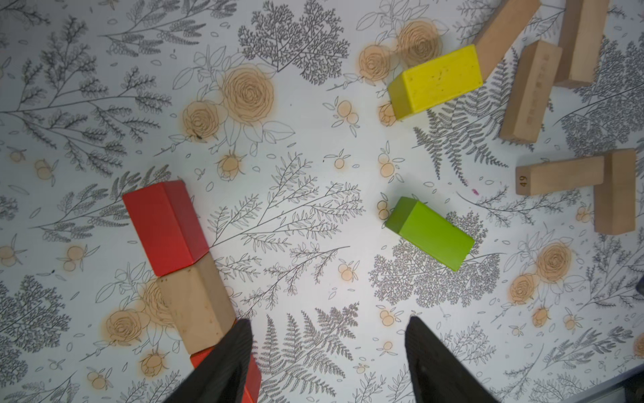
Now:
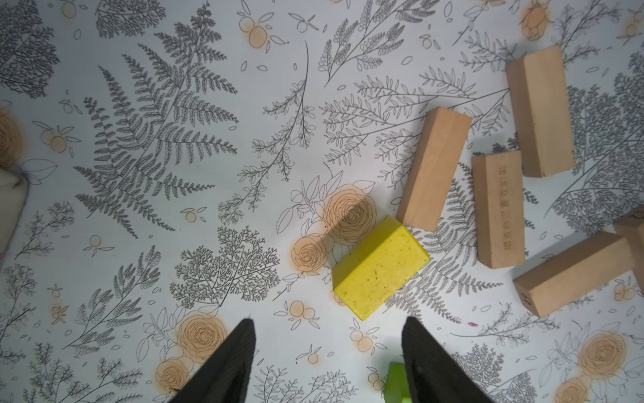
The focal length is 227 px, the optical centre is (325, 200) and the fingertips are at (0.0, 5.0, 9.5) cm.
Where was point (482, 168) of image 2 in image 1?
[532, 51]
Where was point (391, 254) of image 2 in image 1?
[457, 63]
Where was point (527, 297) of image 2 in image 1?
[525, 178]
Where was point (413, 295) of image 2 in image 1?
[441, 143]
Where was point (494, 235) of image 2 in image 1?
[523, 108]
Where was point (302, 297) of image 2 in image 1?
[353, 99]
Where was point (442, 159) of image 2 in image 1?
[509, 26]
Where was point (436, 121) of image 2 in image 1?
out of view
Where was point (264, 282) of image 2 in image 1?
[327, 68]
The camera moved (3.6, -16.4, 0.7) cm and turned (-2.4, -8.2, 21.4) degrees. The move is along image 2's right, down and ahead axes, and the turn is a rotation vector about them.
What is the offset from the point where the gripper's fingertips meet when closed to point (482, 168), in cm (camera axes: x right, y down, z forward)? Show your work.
In image 1: (532, 51)
Lens distortion: small
Without the rotation = (532, 51) rotated by (2.4, 8.2, -21.4) degrees = (521, -70)
Disparity in y = -70 - 168 = -238 px
Pixels from centre = -70 - 200 = -270 px
Depth = (focal length · move down - pixels from centre · move ahead) / disparity = (227 · (-16.4) - (-270) · 0.7) / (-238) = (-3722.8 - (-189)) / (-238) = -3533.8 / (-238) = 14.8 cm
Right of the camera ≈ 10.3 cm
Down from the camera ≈ -1.9 cm
Offset = (right, down, depth) - fingertips = (10.3, -1.9, 14.8) - (0.0, 5.0, 9.5) = (10.3, -6.9, 5.3) cm
Between the fingers? no
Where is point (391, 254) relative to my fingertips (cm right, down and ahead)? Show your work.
In image 1: (457, 63)
Lens distortion: small
Without the rotation = (457, 63) rotated by (2.4, 8.2, -21.4) degrees = (438, -13)
Disparity in y = -13 - 254 = -267 px
Pixels from centre = -13 - 200 = -213 px
Depth = (focal length · move down - pixels from centre · move ahead) / disparity = (227 · (-16.4) - (-213) · 0.7) / (-267) = (-3722.8 - (-149.1)) / (-267) = -3573.7 / (-267) = 13.4 cm
Right of the camera ≈ 3.9 cm
Down from the camera ≈ 3.0 cm
Offset = (right, down, depth) - fingertips = (3.9, 3.0, 13.4) - (0.0, 5.0, 9.5) = (3.9, -2.0, 3.9) cm
Between the fingers? no
